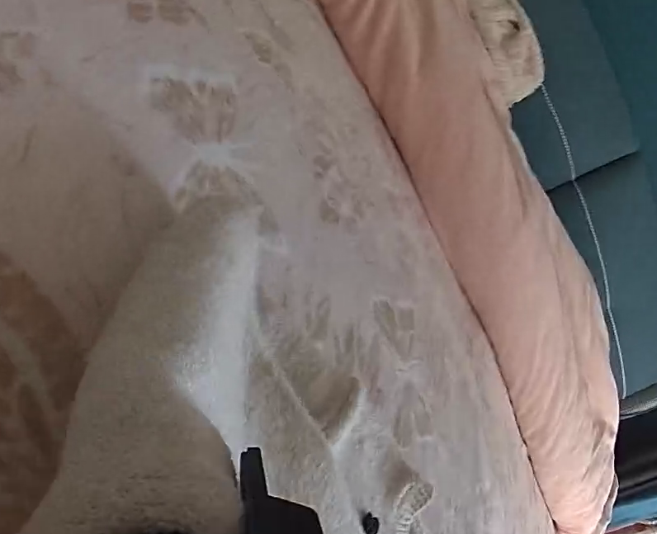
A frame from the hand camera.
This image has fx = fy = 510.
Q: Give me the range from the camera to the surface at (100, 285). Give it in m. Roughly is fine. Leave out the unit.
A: 0.18
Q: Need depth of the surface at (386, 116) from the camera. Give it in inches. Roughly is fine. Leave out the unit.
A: 28
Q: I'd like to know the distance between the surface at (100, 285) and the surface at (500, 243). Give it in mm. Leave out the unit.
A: 688
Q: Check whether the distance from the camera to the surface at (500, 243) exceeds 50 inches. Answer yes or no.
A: no
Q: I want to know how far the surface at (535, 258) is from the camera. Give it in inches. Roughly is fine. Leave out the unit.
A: 32
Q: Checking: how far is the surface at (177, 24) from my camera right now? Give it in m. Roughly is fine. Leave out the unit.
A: 0.30
